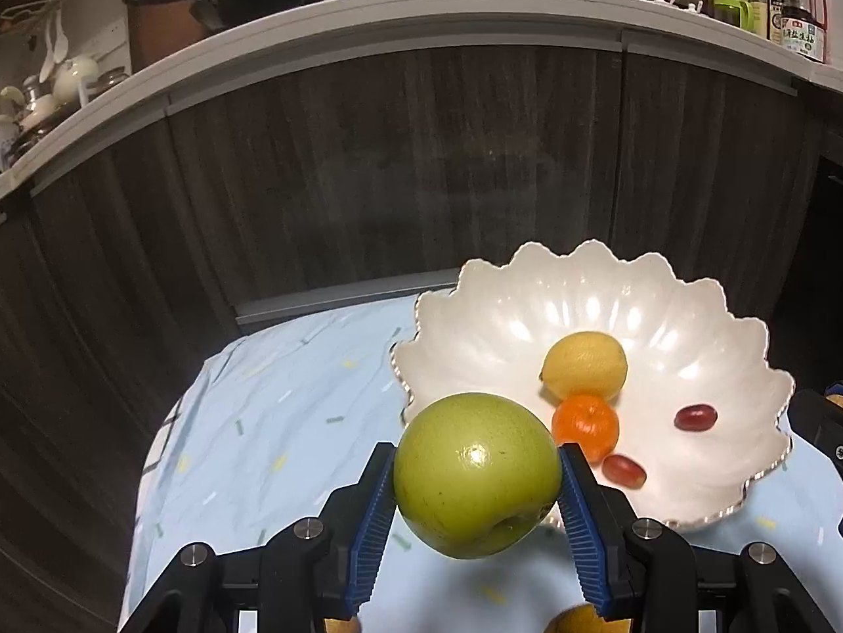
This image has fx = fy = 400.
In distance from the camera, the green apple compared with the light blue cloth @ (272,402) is closer.
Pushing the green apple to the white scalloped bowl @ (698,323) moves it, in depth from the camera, farther
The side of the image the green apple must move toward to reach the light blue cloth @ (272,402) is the left.
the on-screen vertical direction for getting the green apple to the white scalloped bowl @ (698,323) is up
